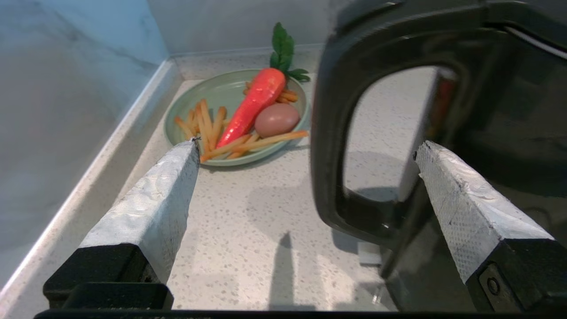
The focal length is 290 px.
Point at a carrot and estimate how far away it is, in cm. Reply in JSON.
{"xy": [254, 104], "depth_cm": 38.4}
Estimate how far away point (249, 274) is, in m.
0.267
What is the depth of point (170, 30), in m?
0.464
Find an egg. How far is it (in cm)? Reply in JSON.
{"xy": [277, 119], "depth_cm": 35.5}
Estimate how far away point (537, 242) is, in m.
0.080
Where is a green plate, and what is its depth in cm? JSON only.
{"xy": [221, 95], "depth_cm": 45.0}
